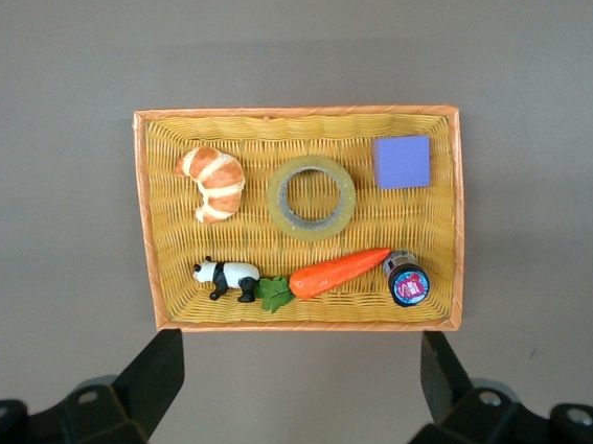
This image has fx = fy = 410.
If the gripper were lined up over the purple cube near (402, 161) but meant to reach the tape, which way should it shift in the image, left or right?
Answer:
left
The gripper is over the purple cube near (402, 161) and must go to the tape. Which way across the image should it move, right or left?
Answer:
left
